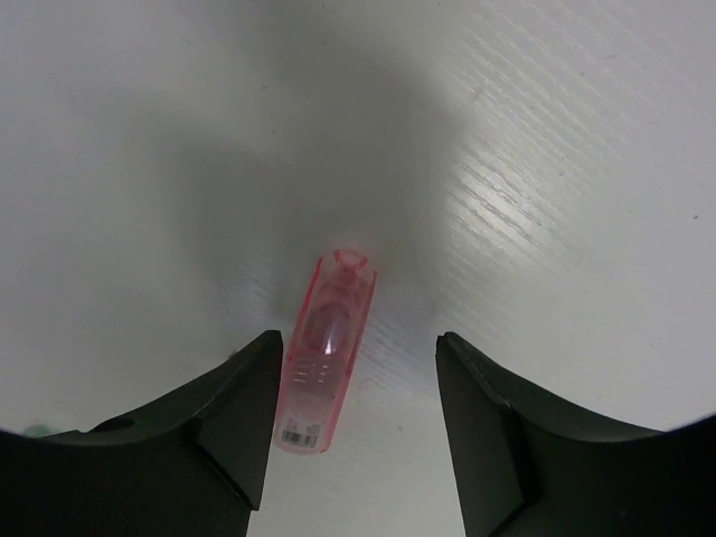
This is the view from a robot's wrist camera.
[request] Of the translucent pink stubby stick near 324,358 and pixel 444,125, which is a longer way from the camera?
[reply] translucent pink stubby stick near 324,358
[request] How far off is the translucent pink stubby stick near 324,358 from pixel 197,219? Measure in cm. Leave out the unit.
[reply] 6.3
[request] What's the depth of pixel 405,148 in this frame? Measure in cm. Leave out the unit.
[reply] 13.6
